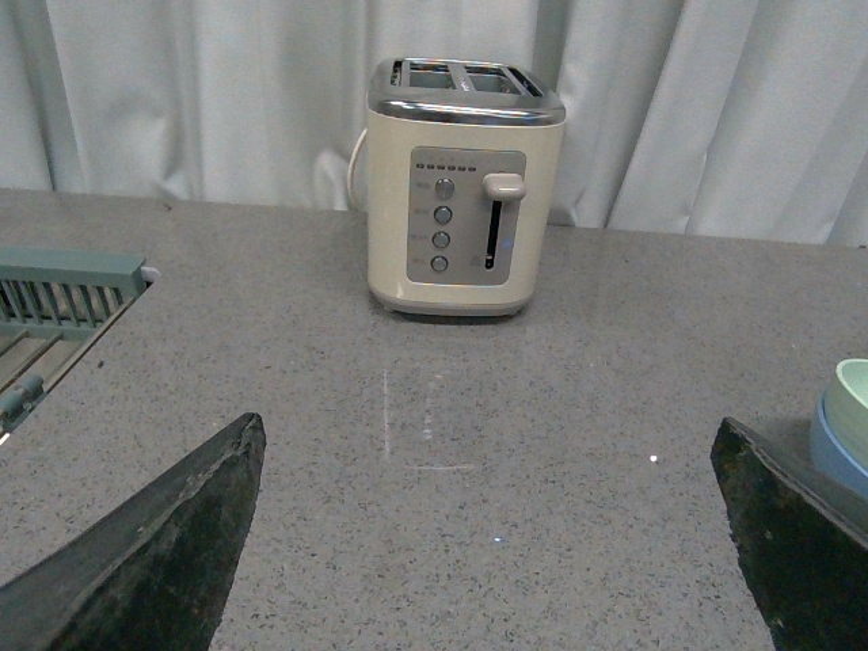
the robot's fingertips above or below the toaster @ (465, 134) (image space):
below
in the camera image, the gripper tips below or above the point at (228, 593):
above
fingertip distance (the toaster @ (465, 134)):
33.2 centimetres
